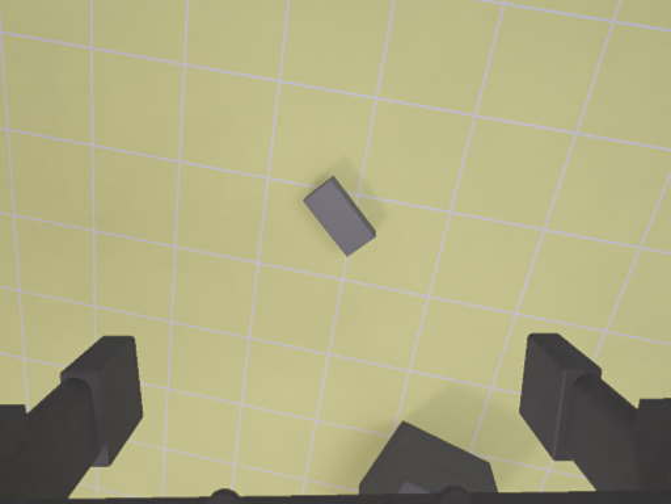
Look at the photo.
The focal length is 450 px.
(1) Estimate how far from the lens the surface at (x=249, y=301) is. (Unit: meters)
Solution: The camera is 0.263 meters from the surface at (x=249, y=301).
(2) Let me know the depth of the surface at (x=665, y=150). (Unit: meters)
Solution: About 0.214 meters.
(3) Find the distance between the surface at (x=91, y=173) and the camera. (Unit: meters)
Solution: Approximately 0.249 meters.
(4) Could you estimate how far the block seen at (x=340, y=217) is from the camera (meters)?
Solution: Close to 0.228 meters.
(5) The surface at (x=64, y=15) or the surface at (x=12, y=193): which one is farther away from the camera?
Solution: The surface at (x=12, y=193) is further.
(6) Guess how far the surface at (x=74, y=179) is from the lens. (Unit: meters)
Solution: The surface at (x=74, y=179) sits about 0.251 meters away.
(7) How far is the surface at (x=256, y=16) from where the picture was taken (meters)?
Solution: Estimated at 0.215 meters.
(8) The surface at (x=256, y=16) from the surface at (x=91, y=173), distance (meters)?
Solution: roughly 0.125 meters
